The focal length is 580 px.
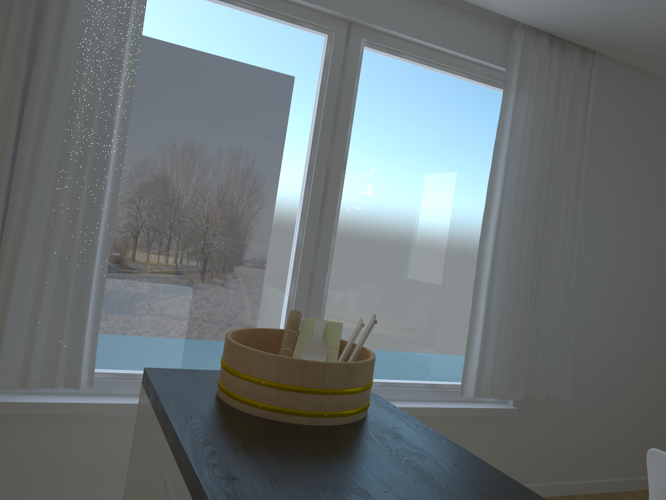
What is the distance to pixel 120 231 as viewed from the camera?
8.36ft

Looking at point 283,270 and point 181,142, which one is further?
point 283,270

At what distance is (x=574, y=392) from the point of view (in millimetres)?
3674

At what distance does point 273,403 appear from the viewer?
1.28 m

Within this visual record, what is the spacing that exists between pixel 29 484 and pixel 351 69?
2.34 meters

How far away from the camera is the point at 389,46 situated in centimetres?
300

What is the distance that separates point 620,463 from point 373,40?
10.3ft

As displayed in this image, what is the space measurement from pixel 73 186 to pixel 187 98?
2.16 ft

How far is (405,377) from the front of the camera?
3.24 meters

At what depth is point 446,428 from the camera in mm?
3271

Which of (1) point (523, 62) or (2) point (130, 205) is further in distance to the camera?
(1) point (523, 62)

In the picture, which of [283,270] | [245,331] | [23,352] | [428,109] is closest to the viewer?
[245,331]

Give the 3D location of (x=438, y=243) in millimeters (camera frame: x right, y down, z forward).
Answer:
(592, -40, 3269)

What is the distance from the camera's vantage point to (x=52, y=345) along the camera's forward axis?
2.29 metres

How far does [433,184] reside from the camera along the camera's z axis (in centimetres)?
323

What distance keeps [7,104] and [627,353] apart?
3795 mm

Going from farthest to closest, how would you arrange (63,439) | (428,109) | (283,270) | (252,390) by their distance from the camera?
(428,109) > (283,270) > (63,439) > (252,390)

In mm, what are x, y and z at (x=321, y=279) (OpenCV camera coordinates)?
(-58, 149, 2943)

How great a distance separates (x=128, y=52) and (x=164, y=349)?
1.31m

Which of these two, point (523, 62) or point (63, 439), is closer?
point (63, 439)

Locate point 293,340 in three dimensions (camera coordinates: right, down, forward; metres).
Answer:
(-0.10, 0.24, 1.56)

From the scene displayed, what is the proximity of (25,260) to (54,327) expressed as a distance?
0.28m

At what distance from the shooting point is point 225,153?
8.91 ft
